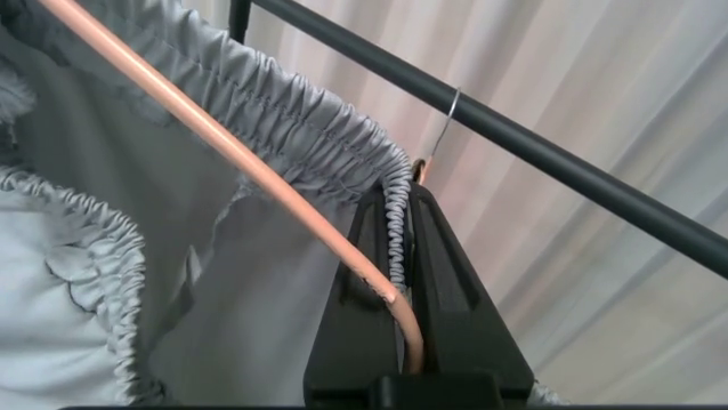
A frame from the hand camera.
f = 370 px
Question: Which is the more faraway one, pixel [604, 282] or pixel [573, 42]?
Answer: Probably pixel [604, 282].

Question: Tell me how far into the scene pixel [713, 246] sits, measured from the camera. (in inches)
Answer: Depth: 11.3 inches.

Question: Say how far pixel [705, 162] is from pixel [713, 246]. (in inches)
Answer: approx 24.9 inches

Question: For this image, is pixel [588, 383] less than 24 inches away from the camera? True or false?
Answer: False.

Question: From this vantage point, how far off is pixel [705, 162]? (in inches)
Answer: Roughly 29.4 inches from the viewpoint.

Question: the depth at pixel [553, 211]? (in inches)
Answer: Pixel [553, 211] sits about 38.7 inches away.

